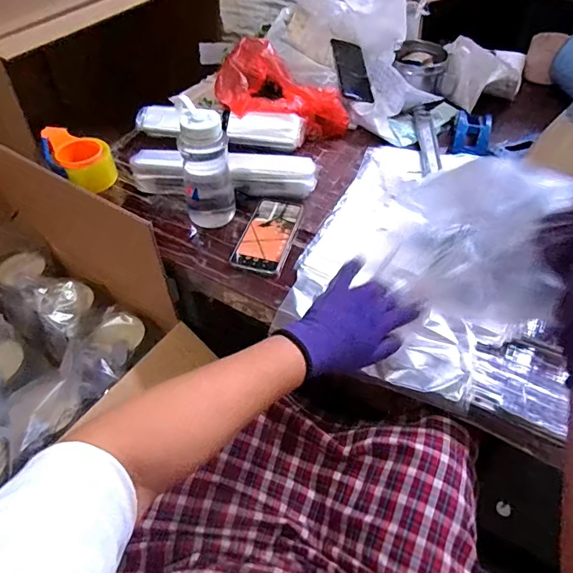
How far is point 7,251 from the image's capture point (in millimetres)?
878

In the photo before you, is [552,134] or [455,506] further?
[552,134]

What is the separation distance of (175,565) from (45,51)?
0.965 m

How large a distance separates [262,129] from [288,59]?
259 mm

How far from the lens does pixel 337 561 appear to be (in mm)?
483

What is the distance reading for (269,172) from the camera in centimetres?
72.7

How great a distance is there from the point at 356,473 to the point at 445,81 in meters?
0.852

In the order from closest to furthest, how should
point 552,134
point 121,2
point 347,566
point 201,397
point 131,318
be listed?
point 201,397 < point 347,566 < point 552,134 < point 131,318 < point 121,2

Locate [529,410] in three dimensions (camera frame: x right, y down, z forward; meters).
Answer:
(0.294, 0.150, 0.522)

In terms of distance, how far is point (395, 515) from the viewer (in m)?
0.480

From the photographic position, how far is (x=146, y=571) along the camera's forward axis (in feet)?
1.543

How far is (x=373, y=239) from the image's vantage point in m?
0.695

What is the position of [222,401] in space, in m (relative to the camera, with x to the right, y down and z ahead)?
(-0.057, 0.102, 0.382)

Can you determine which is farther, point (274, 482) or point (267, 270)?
point (267, 270)

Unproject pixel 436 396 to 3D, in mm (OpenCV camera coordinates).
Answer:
(188, 138, 539)

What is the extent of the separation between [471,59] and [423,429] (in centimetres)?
81.6

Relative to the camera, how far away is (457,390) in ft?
1.737

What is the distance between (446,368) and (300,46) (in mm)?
767

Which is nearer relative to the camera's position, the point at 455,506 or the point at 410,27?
the point at 455,506

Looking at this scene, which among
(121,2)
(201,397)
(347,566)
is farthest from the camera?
(121,2)

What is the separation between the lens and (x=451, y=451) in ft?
1.710

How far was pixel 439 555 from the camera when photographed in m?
0.454

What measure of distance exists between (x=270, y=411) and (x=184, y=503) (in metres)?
0.151
